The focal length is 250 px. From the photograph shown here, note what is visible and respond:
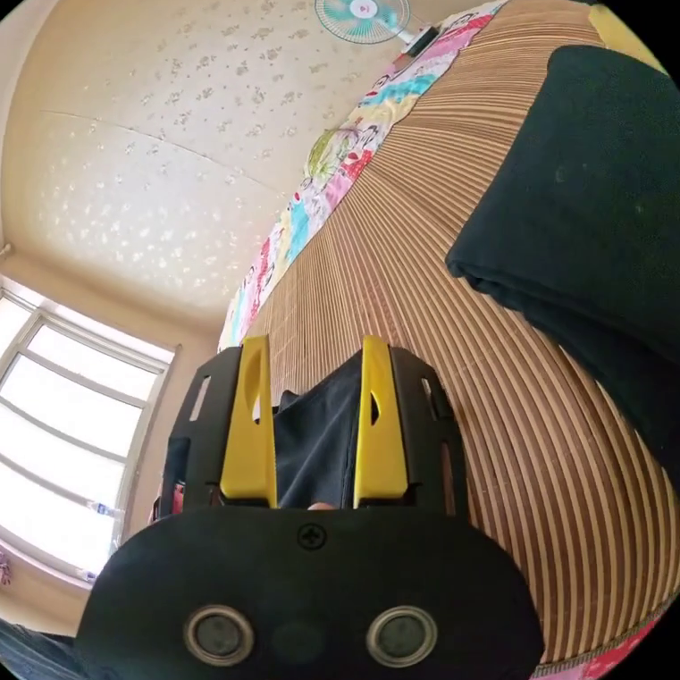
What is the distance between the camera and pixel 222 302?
1859 millimetres

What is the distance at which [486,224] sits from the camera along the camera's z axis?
0.535ft

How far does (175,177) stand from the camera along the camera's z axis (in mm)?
1148

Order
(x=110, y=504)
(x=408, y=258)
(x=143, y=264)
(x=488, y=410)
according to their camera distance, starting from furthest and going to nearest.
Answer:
(x=143, y=264), (x=110, y=504), (x=408, y=258), (x=488, y=410)

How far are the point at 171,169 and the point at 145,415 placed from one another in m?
1.705

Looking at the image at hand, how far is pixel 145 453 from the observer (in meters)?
1.230

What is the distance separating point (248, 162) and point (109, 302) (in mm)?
1651

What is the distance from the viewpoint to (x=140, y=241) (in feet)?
4.524

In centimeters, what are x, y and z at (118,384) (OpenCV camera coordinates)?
(-176.0, 35.6, 149.4)

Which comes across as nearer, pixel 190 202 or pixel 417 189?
pixel 417 189

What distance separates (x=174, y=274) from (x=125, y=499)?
164.1cm

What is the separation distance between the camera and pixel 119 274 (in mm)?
1514

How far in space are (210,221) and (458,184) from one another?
1.594 metres

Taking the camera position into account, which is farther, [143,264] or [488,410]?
[143,264]

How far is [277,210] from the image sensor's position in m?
1.423

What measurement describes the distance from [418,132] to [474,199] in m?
0.324

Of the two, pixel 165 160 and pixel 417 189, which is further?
pixel 165 160

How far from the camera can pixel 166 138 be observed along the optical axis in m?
0.969

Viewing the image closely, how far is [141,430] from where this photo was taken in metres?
1.346

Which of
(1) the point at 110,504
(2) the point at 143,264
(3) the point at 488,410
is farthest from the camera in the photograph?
(2) the point at 143,264

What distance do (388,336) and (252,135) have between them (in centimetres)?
148.1

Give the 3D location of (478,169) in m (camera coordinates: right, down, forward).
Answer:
(0.191, -0.226, 0.265)

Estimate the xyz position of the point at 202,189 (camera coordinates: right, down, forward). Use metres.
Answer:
(-0.828, -0.941, 1.246)
